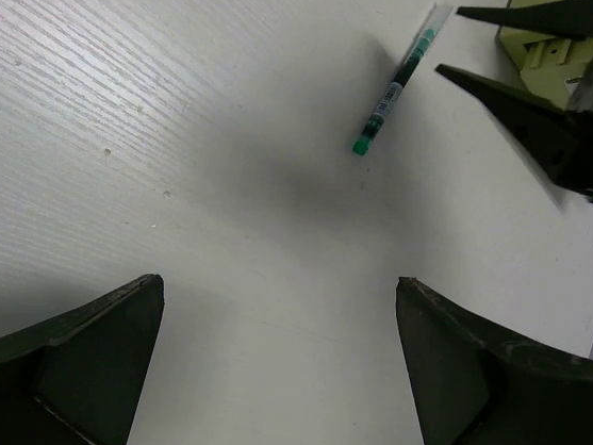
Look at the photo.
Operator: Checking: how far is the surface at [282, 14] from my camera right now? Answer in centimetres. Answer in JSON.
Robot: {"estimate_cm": 24}
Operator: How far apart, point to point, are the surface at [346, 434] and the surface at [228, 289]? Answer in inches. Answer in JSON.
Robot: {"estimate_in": 7}
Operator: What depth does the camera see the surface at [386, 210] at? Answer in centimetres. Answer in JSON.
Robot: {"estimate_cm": 32}
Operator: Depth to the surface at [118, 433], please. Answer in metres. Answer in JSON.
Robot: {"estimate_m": 0.11}
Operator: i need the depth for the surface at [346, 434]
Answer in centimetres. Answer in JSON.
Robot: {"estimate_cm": 33}
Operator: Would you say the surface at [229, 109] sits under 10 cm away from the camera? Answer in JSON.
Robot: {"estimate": false}
